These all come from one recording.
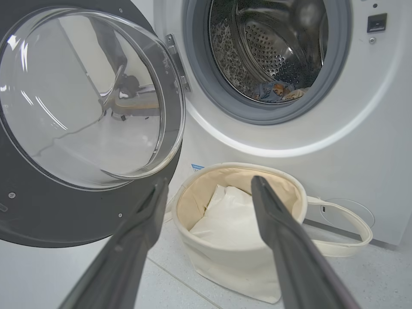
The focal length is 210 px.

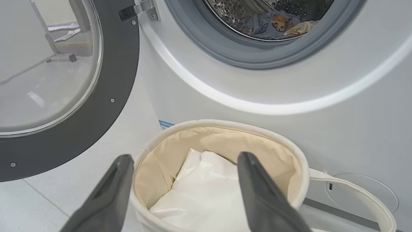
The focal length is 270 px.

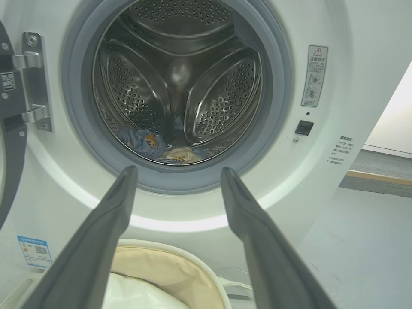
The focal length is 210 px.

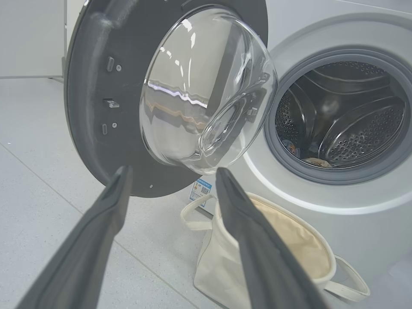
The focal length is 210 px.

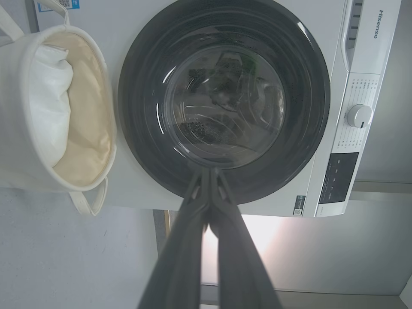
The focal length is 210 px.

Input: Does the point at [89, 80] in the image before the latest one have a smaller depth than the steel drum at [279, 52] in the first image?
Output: yes
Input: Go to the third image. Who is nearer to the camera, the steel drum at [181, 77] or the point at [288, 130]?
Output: point at [288, 130]
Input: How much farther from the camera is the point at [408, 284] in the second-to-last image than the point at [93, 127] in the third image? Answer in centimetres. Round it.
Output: 49
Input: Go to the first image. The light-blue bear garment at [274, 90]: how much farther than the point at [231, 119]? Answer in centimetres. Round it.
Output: 9
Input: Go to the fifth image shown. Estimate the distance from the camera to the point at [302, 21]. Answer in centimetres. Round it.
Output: 39
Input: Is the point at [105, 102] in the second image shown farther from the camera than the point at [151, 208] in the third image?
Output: yes
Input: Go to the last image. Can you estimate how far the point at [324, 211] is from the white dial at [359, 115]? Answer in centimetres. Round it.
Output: 26
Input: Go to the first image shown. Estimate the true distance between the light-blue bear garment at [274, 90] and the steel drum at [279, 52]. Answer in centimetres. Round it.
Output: 19
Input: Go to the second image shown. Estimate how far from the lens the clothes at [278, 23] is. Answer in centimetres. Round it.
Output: 63
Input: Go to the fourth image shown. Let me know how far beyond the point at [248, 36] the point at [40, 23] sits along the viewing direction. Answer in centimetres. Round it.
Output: 113
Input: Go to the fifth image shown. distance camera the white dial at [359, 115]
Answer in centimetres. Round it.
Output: 44
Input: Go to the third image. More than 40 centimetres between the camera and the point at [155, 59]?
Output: yes
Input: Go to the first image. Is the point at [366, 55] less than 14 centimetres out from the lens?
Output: no
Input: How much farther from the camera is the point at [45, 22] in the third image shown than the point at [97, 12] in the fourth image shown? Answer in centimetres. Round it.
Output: 4
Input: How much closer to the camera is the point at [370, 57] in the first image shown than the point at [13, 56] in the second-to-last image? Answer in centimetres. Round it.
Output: 109
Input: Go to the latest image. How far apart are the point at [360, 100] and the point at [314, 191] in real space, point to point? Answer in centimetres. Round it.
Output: 24
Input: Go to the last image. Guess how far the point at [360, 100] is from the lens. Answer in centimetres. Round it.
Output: 44
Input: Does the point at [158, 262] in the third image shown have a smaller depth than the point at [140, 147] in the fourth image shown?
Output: no
